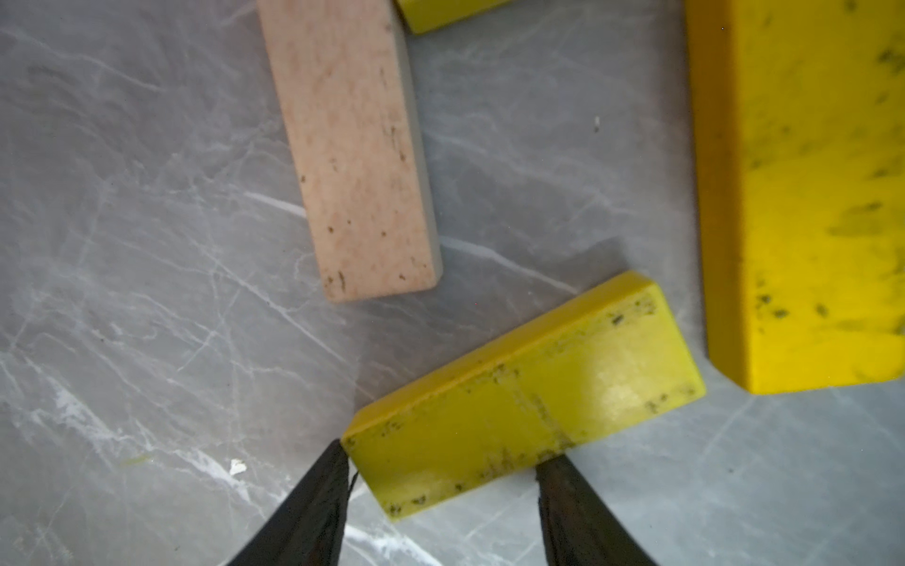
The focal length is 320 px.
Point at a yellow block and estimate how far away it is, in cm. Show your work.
Pixel: (595, 368)
Edges: (361, 474), (677, 328)
Apparent size = sqrt((677 - 361)**2 + (474 - 328)**2) = 348 px
Actual size ~ 8.8 cm
Distance from the camera = focal length * actual size / apparent size = 320 * 8.8 / 348 = 8.1 cm
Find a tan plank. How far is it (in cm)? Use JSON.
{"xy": [337, 54], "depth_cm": 7.2}
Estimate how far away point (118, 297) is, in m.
0.109
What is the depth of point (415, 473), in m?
0.087
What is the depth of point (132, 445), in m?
0.122
